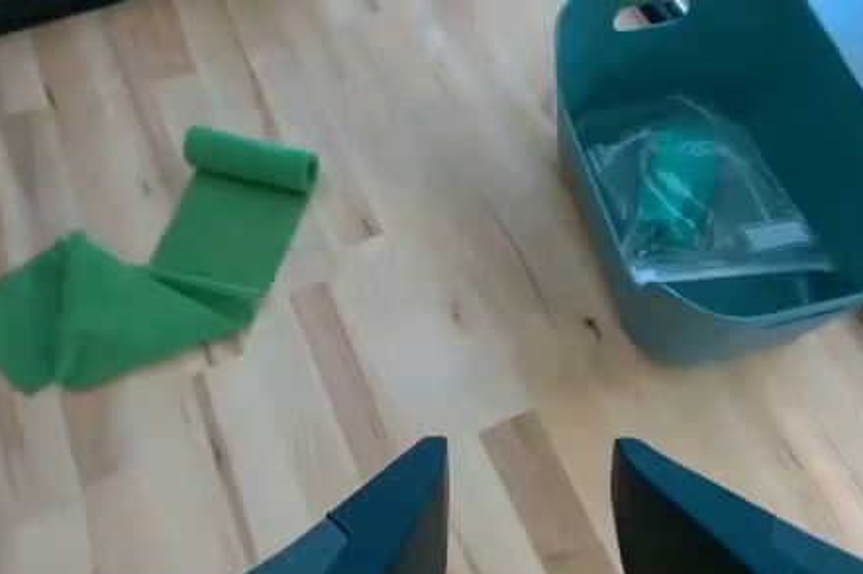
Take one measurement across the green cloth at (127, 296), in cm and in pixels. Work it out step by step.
True span ≈ 27.5 cm
Opposite edges: (14, 384), (313, 155)
Span in pixels = √((313 − 14)² + (384 − 155)²) = 377 px
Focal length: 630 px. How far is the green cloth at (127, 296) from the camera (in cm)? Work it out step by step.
Distance from the camera = focal length × true span / span in pixels = 630 × 27.5 / 377 = 46.0 cm
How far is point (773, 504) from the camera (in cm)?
43.1
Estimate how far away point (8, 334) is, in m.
0.464
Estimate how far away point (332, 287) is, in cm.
48.6
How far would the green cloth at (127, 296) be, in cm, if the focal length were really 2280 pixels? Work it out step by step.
Distance from the camera = focal length × true span / span in pixels = 2280 × 27.5 / 377 = 166.3 cm
